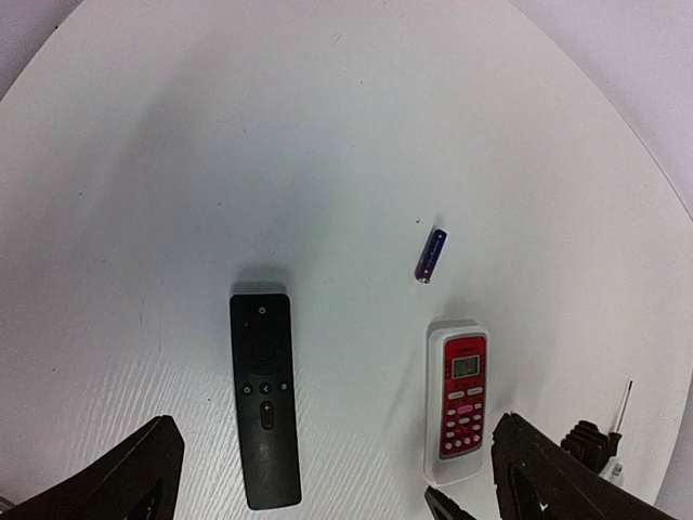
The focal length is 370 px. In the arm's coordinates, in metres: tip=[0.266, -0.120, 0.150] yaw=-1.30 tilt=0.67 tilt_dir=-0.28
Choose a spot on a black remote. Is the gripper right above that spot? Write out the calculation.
Black remote: pixel (265, 395)
Spot straight below the gripper: (252, 361)
Error right in the picture ≈ 0.008 m
Error up in the picture ≈ -0.023 m
Picture right, in the arm's axes = (cos(yaw), sin(yaw)) = (cos(-1.30), sin(-1.30)) = (0.267, -0.964)
Picture up, in the arm's axes = (-sin(yaw), cos(yaw)) = (0.964, 0.267)
Move = error right · picture right + error up · picture up = 0.008 · (0.267, -0.964) + (-0.023) · (0.964, 0.267) = (-0.020, -0.014) m
Goal = tip + move = (0.266, -0.120) + (-0.020, -0.014) = (0.246, -0.134) m
Distance to move = √((-0.020)² + (-0.014)²) = 0.024 m
Lined up (within 0.02 m)? 0.024 ≥ 0.02, so no
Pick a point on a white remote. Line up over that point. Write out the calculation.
White remote: pixel (460, 402)
Spot straight below the gripper: (252, 361)
Error right in the picture ≈ 0.157 m
Error up in the picture ≈ -0.045 m
Picture right, in the arm's axes = (cos(yaw), sin(yaw)) = (cos(-1.30), sin(-1.30)) = (0.267, -0.964)
Picture up, in the arm's axes = (-sin(yaw), cos(yaw)) = (0.964, 0.267)
Move = error right · picture right + error up · picture up = 0.157 · (0.267, -0.964) + (-0.045) · (0.964, 0.267) = (-0.001, -0.163) m
Goal = tip + move = (0.266, -0.120) + (-0.001, -0.163) = (0.265, -0.283) m
Distance to move = √((-0.001)² + (-0.163)²) = 0.163 m
Already lined up (within 0.02 m)? 0.163 ≥ 0.02, so no
